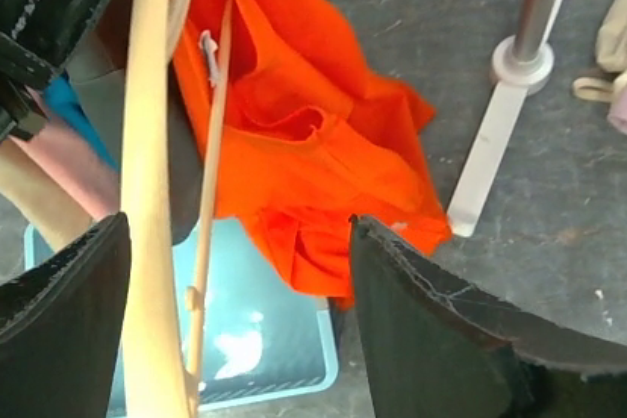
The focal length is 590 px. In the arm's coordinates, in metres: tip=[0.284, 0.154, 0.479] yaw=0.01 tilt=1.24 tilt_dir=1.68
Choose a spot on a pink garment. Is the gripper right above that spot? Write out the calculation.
Pink garment: pixel (61, 153)
Where the gripper would land: (375, 335)
Error right in the picture ≈ -0.160 m
Error up in the picture ≈ 0.094 m
Picture right, in the arm's axes = (cos(yaw), sin(yaw)) = (cos(0.01), sin(0.01)) = (1.000, 0.010)
Picture up, in the arm's axes = (-sin(yaw), cos(yaw)) = (-0.010, 1.000)
Move = error right × picture right + error up × picture up = -0.160 × (1.000, 0.010) + 0.094 × (-0.010, 1.000) = (-0.161, 0.092) m
Target = tip + move = (0.284, 0.154) + (-0.161, 0.092) = (0.123, 0.246) m
Distance to move = √((-0.161)² + 0.092²) = 0.185 m
Lined up (within 0.02 m)? 0.185 ≥ 0.02, so no
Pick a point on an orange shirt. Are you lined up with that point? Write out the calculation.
Orange shirt: pixel (338, 158)
Where the gripper would land: (375, 335)
Error right in the picture ≈ -0.004 m
Error up in the picture ≈ 0.113 m
Picture right, in the arm's axes = (cos(yaw), sin(yaw)) = (cos(0.01), sin(0.01)) = (1.000, 0.010)
Picture up, in the arm's axes = (-sin(yaw), cos(yaw)) = (-0.010, 1.000)
Move = error right × picture right + error up × picture up = -0.004 × (1.000, 0.010) + 0.113 × (-0.010, 1.000) = (-0.005, 0.113) m
Target = tip + move = (0.284, 0.154) + (-0.005, 0.113) = (0.279, 0.267) m
Distance to move = √((-0.005)² + 0.113²) = 0.113 m
Lined up (within 0.02 m)? 0.113 ≥ 0.02, so no
